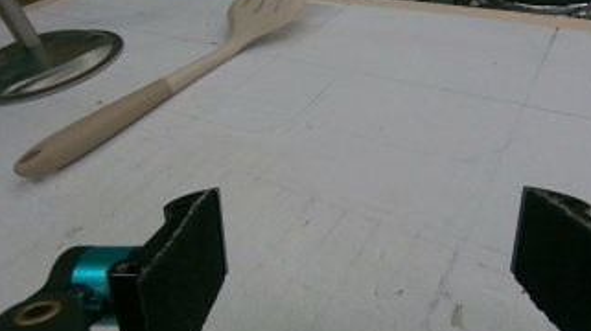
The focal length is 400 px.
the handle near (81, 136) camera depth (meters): 0.258
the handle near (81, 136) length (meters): 0.116
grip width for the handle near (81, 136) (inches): 0.8
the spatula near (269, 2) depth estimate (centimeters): 36.4
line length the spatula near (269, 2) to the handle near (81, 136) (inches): 8.0
